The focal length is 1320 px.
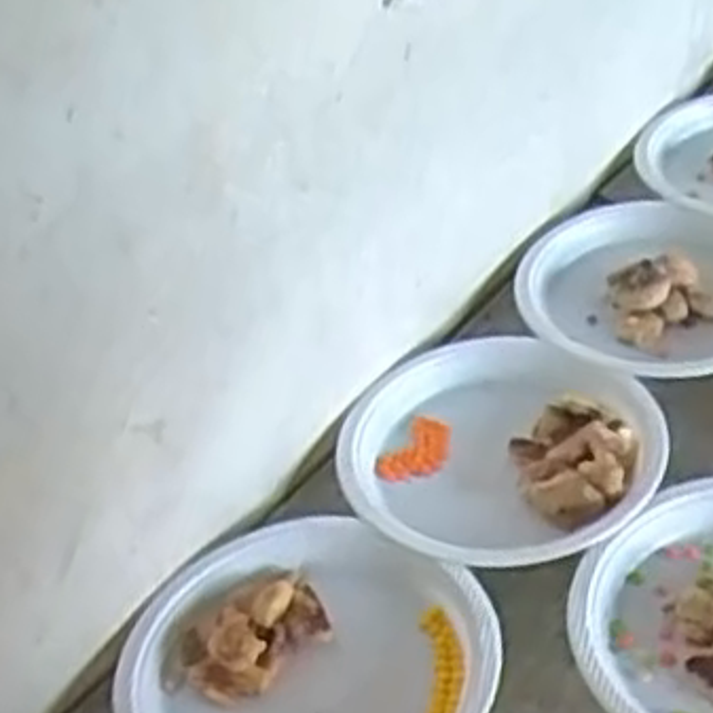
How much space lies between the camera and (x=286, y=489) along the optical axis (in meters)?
0.862

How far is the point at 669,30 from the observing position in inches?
44.59

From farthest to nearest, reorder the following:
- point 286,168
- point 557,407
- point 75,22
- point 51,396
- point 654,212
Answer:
point 654,212, point 557,407, point 286,168, point 51,396, point 75,22

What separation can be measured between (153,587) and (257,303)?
17.2 centimetres

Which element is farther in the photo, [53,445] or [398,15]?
[398,15]

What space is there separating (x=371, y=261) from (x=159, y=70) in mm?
251

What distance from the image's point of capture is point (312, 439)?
34.22 inches

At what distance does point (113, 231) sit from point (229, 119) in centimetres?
8.6

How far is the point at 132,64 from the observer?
617 mm

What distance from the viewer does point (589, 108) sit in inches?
40.29

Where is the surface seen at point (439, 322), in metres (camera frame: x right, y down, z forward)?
(0.059, -0.024, 0.937)

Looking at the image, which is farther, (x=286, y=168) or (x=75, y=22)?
(x=286, y=168)

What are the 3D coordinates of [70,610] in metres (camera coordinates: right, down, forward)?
(-0.152, 0.136, 0.725)

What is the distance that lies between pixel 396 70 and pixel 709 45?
515 millimetres

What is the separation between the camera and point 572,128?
100.7cm

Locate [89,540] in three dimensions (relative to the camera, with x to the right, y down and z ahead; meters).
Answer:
(-0.140, 0.097, 0.714)

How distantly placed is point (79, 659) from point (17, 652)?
0.154 ft

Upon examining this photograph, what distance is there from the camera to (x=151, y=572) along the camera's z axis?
0.764m

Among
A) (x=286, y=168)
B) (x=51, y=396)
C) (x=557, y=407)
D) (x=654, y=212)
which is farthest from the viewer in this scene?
(x=654, y=212)

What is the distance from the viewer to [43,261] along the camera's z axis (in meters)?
0.622

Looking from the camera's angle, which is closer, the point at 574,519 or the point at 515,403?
the point at 574,519

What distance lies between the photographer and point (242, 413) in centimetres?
79.4

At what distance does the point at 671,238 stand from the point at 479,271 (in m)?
0.162
